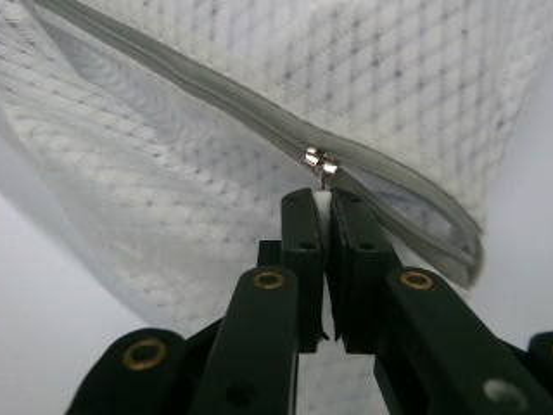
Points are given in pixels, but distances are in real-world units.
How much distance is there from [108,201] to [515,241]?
158mm

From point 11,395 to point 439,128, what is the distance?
0.167 meters

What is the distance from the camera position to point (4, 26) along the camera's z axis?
5.66 inches

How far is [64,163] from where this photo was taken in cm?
13.1

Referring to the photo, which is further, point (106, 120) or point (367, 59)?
point (106, 120)

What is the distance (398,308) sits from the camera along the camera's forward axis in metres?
0.064

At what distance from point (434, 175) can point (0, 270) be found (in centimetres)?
16.3

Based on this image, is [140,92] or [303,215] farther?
[140,92]

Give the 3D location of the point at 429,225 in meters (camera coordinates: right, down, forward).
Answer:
(0.049, 0.006, 0.118)

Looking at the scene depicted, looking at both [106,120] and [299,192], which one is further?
[106,120]

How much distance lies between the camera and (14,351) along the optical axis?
5.34 inches

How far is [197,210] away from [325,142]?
50mm

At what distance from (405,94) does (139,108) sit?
9.5cm

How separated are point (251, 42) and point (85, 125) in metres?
0.070

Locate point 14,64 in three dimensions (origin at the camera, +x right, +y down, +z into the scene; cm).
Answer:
(-9.8, -5.4, 14.3)

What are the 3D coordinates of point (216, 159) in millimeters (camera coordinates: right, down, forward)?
(-21, -17, 134)

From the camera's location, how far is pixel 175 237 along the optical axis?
0.129 meters

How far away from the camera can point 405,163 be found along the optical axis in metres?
0.112

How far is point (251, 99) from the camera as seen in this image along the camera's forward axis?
0.388ft

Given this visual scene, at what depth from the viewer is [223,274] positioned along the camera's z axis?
128 mm

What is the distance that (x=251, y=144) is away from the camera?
128 millimetres
